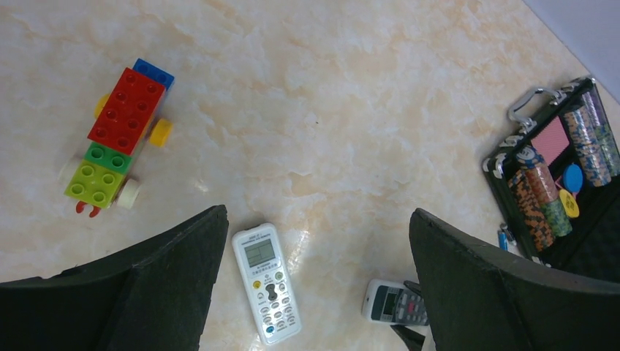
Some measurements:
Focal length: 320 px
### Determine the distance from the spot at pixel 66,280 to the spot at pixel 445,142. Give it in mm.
About 481mm.

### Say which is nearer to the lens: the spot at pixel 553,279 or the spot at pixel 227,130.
The spot at pixel 553,279.

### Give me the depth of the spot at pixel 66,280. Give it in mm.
About 63mm.

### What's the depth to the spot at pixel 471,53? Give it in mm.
About 493mm.

